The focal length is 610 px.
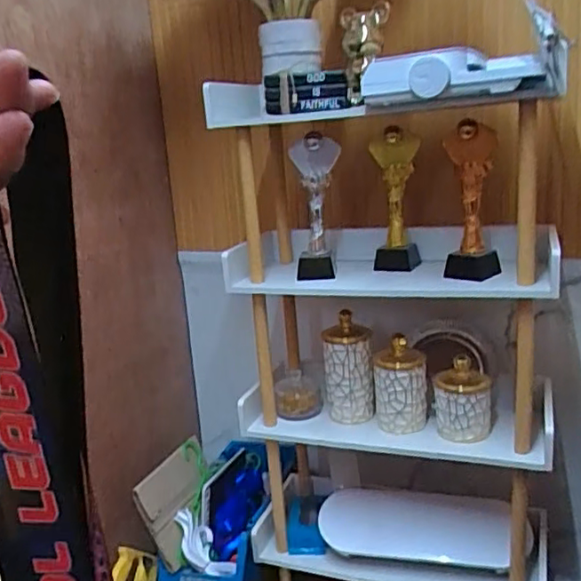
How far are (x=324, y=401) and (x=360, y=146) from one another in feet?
1.708

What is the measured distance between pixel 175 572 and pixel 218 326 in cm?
62.7

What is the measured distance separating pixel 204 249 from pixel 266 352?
48.6 cm

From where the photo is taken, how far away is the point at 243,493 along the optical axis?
1475 millimetres

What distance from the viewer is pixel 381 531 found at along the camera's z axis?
4.262 feet

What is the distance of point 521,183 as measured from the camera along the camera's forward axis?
40.07 inches

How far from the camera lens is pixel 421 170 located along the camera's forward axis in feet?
3.995

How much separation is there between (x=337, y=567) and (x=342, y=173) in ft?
2.702

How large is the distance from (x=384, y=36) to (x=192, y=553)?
3.830 feet

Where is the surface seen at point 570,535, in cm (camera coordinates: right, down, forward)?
(64.9, 56.7, 140.6)

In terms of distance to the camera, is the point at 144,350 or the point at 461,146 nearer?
the point at 461,146

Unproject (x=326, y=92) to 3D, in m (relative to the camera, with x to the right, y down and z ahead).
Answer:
(0.065, -0.355, 1.089)

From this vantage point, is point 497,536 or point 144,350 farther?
point 144,350

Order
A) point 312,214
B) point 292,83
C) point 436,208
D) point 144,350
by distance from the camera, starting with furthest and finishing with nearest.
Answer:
point 144,350
point 436,208
point 312,214
point 292,83

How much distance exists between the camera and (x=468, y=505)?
1.301 metres

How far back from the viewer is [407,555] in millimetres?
1254

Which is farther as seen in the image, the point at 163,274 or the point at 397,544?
the point at 163,274

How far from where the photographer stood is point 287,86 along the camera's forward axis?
1.062 metres

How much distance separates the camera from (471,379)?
3.736 ft

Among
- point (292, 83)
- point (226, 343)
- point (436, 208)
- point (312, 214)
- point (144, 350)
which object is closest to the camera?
point (292, 83)

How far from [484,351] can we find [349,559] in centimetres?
54.5

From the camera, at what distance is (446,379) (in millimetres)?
1167

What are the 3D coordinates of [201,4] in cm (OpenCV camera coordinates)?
(-21.8, -69.7, 148.2)
